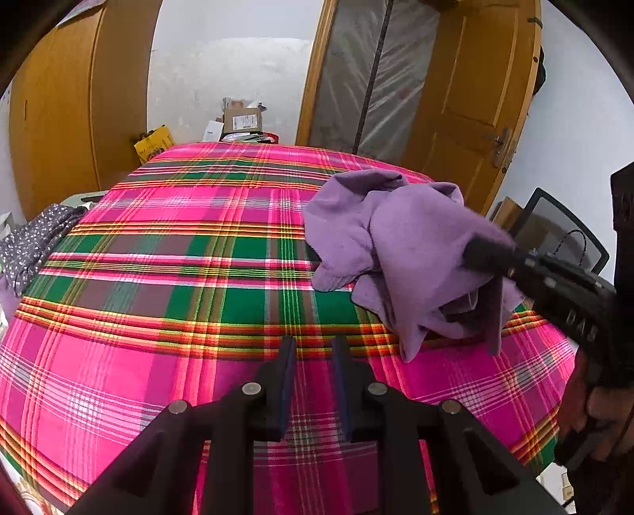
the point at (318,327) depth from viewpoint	7 inches
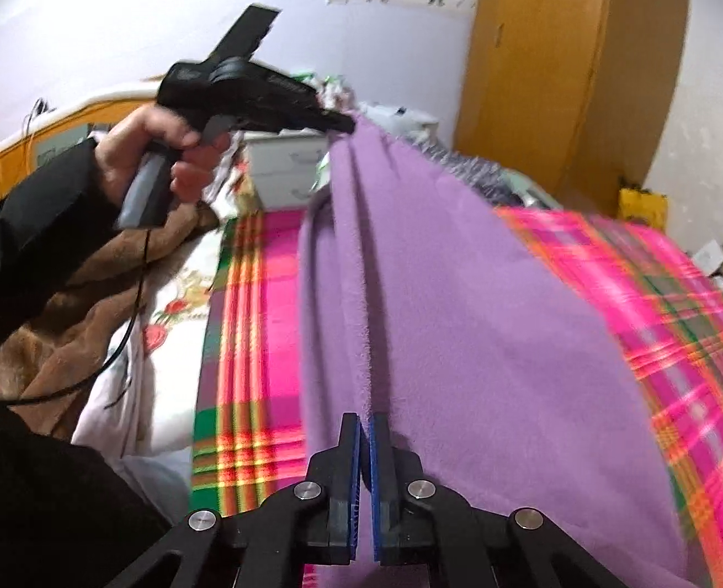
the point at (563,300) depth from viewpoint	8 inches
